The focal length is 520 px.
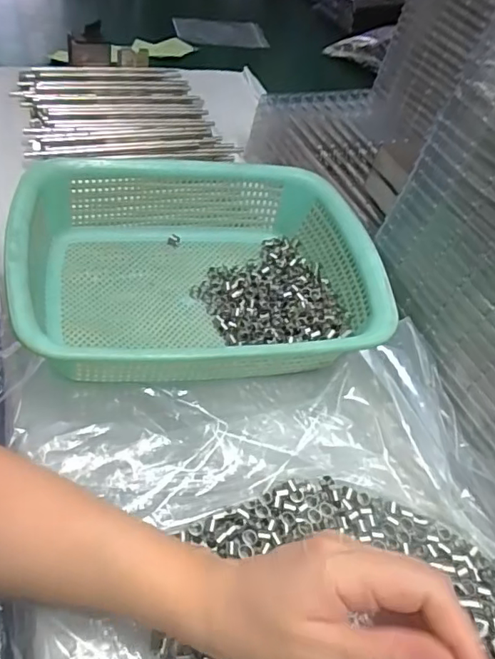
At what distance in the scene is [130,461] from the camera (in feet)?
1.168

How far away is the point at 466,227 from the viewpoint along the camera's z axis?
0.383m

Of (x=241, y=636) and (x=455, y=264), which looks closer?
(x=241, y=636)

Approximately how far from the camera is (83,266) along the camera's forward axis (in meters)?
0.472

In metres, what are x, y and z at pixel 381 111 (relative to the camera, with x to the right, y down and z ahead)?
(0.167, -0.280, 0.683)

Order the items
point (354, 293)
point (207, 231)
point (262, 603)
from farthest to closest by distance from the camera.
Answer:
point (207, 231) → point (354, 293) → point (262, 603)

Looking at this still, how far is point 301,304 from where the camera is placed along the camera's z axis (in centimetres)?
48.1

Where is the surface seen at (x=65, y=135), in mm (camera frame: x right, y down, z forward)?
(-220, -233, 594)

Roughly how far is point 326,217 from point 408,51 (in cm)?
27.9

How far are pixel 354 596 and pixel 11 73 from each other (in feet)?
2.616

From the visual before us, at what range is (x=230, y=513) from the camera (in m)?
0.350

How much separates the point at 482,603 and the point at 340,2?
1.128 metres

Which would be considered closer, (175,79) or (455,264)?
(455,264)

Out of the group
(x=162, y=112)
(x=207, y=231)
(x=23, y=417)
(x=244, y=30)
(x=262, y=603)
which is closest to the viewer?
(x=262, y=603)

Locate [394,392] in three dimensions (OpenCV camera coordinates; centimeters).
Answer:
(10.5, 4.7, 39.8)

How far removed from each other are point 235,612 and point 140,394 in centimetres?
19.3

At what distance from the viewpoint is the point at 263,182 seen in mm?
515

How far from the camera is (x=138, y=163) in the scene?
0.477 m

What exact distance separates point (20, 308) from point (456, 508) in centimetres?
33.8

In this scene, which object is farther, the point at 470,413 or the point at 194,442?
the point at 470,413

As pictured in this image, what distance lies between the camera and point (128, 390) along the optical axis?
1.306 feet

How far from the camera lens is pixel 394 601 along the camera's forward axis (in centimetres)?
22.0

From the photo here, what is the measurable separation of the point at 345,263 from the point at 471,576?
0.266 meters
